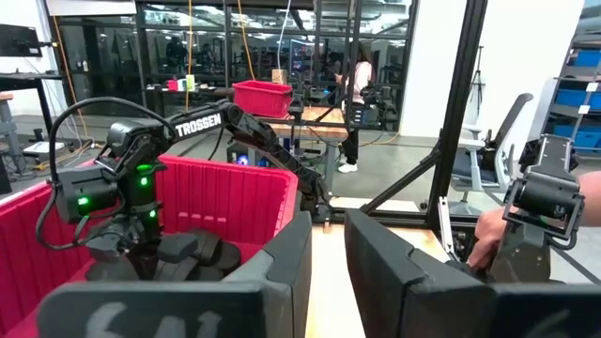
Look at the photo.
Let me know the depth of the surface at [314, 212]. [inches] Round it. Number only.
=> 36
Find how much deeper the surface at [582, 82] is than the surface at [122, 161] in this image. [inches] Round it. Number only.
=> 157
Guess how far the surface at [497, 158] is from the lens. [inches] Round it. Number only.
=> 96
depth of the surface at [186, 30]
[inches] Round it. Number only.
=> 191
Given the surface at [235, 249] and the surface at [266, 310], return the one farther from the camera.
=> surface at [235, 249]
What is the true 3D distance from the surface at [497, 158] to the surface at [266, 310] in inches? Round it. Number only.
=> 114
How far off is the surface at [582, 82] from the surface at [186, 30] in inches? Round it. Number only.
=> 239
